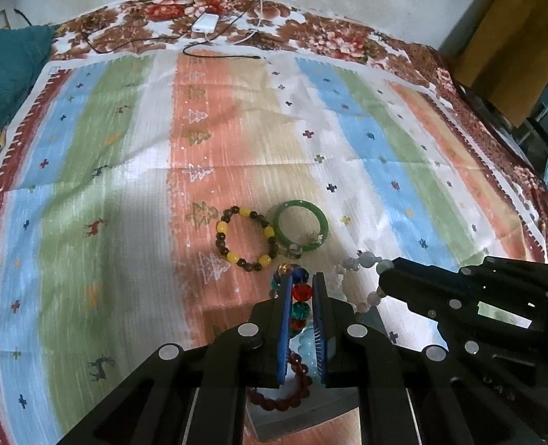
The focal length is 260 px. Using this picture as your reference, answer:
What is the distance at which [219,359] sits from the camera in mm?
66

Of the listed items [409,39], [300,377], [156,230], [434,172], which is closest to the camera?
[300,377]

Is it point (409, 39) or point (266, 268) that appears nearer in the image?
point (266, 268)

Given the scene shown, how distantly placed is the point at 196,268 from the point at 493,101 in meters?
1.280

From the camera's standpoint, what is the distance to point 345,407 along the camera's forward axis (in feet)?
0.706

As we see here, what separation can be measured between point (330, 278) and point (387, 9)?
1.184 metres

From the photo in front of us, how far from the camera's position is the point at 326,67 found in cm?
62.4

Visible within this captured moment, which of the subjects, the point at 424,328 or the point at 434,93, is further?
the point at 434,93

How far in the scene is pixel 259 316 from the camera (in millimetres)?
90

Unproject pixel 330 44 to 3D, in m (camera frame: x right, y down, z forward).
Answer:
(0.176, -0.616, 0.708)

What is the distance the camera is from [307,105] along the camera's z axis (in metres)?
0.485

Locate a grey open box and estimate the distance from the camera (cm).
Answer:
(297, 415), 20.4 cm

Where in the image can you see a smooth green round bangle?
(301, 226)

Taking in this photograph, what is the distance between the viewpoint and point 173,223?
0.952ft

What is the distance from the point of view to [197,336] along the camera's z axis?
0.229m

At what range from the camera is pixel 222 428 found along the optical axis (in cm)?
4.2

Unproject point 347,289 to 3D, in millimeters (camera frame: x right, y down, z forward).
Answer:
(89, 83, 297)

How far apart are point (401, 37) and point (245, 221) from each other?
1.236m

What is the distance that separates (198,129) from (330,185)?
22.9cm
